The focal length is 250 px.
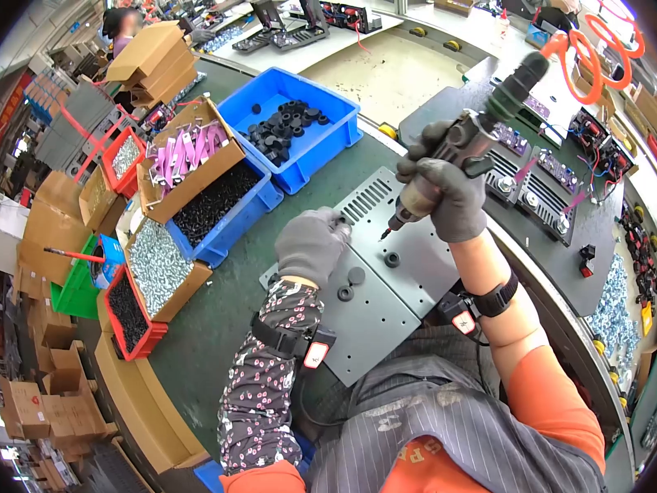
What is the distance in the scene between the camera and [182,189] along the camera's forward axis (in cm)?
37.8

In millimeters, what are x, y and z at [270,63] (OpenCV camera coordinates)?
(-189, -611, 662)

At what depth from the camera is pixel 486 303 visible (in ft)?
0.832

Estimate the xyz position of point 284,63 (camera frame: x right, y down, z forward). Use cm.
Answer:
(-14.2, -59.7, 65.8)

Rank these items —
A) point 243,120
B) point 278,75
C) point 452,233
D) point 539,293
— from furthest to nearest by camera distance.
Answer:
point 243,120
point 278,75
point 539,293
point 452,233

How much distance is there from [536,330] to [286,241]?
1.196ft

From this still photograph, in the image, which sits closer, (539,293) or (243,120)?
(539,293)

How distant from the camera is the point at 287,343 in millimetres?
280

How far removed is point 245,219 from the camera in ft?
1.409

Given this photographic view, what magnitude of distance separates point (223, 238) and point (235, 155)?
147 millimetres

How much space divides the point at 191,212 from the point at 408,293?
42.3 centimetres

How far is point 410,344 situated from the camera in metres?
0.525

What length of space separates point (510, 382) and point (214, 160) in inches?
21.54

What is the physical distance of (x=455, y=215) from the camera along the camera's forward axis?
0.718 ft

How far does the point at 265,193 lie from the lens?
42.2 cm

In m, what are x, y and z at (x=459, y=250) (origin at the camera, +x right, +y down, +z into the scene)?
(0.146, 0.004, 0.254)

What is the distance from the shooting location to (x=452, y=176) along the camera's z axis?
190 millimetres

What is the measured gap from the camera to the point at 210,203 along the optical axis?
1.510 feet

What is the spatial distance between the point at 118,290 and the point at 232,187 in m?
0.382

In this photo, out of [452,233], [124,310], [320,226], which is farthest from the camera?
[124,310]

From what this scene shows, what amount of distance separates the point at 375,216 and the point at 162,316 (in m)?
0.448

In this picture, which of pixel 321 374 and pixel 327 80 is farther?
pixel 327 80

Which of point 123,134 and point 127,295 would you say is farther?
point 123,134
